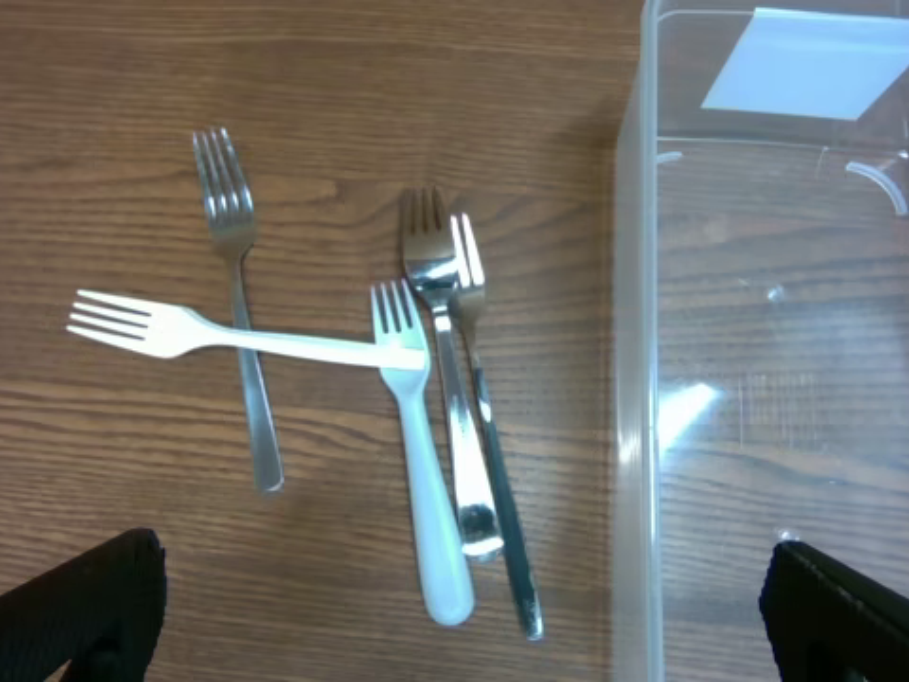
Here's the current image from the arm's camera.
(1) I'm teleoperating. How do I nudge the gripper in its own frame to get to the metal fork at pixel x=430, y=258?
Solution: Left 1.8 cm / down 2.5 cm / forward 22.5 cm.
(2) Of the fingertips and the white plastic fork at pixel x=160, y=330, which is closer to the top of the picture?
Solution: The white plastic fork at pixel x=160, y=330.
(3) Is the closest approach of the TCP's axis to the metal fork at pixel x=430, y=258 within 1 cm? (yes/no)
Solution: No.
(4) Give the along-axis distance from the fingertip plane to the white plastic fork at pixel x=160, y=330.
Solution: 20.6 cm.
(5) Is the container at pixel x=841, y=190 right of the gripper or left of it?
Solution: Right.
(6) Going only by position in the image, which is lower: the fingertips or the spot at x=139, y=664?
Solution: The spot at x=139, y=664.
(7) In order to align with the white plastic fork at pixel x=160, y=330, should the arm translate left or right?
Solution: Left.
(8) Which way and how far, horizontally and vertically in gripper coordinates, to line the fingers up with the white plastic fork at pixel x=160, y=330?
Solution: Left 15.3 cm / down 5.6 cm.
